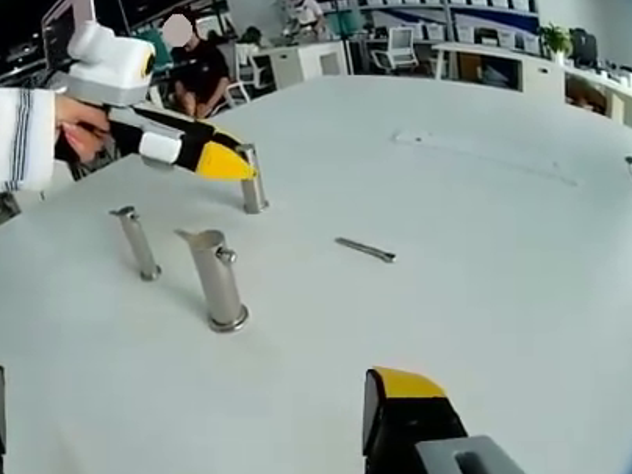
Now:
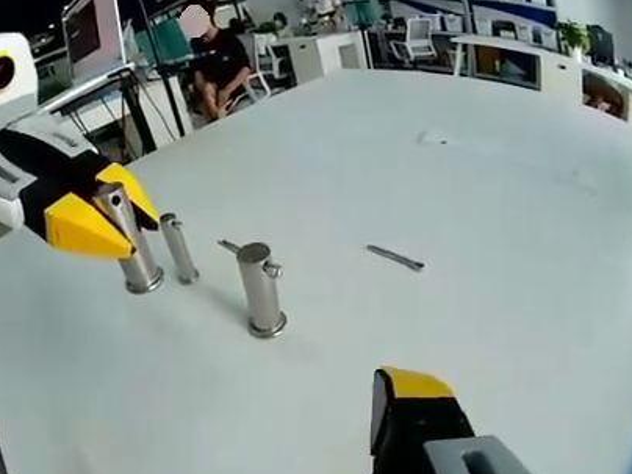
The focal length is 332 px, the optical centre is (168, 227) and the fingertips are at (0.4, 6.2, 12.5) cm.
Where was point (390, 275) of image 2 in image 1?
[359, 268]
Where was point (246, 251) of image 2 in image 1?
[199, 238]
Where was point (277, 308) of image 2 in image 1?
[238, 301]
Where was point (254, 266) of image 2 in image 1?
[207, 254]
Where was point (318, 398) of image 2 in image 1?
[282, 394]
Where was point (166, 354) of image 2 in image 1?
[124, 347]
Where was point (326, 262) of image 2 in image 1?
[292, 255]
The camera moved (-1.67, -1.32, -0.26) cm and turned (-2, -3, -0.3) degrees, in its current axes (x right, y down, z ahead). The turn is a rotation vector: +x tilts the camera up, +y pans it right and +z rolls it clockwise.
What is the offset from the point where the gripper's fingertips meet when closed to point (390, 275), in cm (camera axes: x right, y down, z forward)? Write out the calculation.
Same point in image 1: (359, 268)
Lens distortion: too large to triangulate
Estimated depth: about 20.3 cm
Right of the camera: about 16.3 cm
Down from the camera: about 3.5 cm
Offset = (right, down, depth) - fingertips = (16.3, 3.5, 20.3) - (0.4, 6.2, 12.5) = (15.9, -2.7, 7.8) cm
Would the fingertips close on that exact spot? no
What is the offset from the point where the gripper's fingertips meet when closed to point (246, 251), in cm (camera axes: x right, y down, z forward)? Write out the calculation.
Same point in image 1: (199, 238)
Lens distortion: small
With the camera's turn undone = (199, 238) rotated by (2, 3, 0.3) degrees = (217, 227)
Parallax in x = 217 - 246 = -29 px
Pixels from centre = 217 - 168 = 49 px
Depth = (focal length * move right - pixels from centre * move ahead) / parallax = (332 * (-1.67) - 49 * (-0.26)) / (-29) = (-554.44 - (-12.74)) / (-29) = -541.7 / (-29) = 18.7 cm
Right of the camera = (x - centre x) * depth / focal length = (246 - 168) * 18.7 / 332 = 4.4 cm
Down from the camera = (y - centre y) * depth / focal length = (251 - 227) * 18.7 / 332 = 1.4 cm
Offset = (right, down, depth) - fingertips = (4.4, 1.4, 18.7) - (0.4, 6.2, 12.5) = (4.0, -4.8, 6.2) cm
Would the fingertips close on that exact spot? no
